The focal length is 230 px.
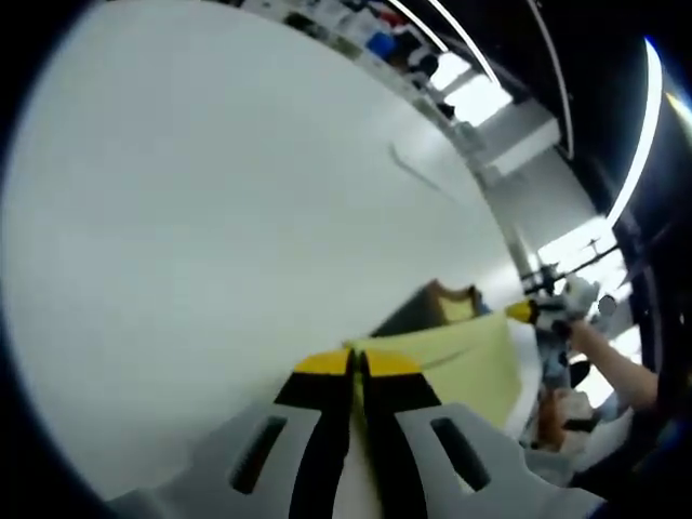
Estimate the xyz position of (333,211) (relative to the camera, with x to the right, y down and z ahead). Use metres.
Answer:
(-0.018, -0.036, 0.196)

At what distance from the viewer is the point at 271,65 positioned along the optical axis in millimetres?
251

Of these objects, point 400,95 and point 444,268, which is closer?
point 444,268

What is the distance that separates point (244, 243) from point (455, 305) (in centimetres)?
24.1

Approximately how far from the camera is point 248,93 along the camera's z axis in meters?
0.189

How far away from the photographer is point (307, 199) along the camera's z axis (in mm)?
182

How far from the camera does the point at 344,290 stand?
166 millimetres

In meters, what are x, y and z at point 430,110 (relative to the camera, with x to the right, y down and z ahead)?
(0.878, -1.641, 2.189)

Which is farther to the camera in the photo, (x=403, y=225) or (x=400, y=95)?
(x=400, y=95)

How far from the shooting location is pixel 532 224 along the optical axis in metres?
3.795

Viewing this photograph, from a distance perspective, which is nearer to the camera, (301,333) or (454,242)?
(301,333)

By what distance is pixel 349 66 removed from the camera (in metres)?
0.541

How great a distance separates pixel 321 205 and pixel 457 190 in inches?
19.78

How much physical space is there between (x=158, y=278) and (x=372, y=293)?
0.153 metres

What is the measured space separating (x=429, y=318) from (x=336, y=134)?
240mm

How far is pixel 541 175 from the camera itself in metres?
3.605

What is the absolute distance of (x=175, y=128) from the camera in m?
0.118

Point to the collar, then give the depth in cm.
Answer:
(454, 297), 26.6 cm

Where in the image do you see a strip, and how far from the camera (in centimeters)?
(416, 174), 38.8 centimeters

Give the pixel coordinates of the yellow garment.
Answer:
(465, 351)
